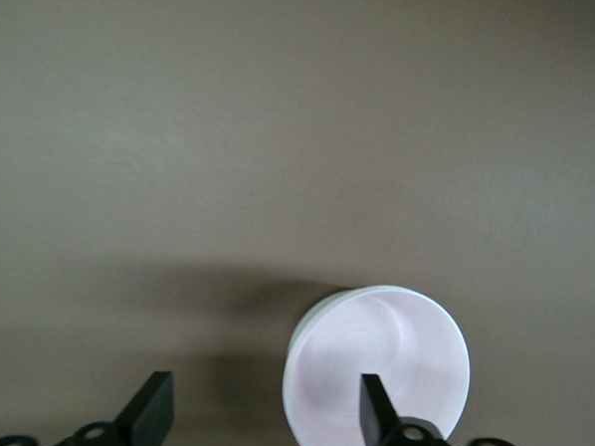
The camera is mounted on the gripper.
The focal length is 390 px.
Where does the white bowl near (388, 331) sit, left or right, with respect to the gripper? Right.
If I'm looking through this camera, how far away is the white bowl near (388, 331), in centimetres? About 26.3cm.
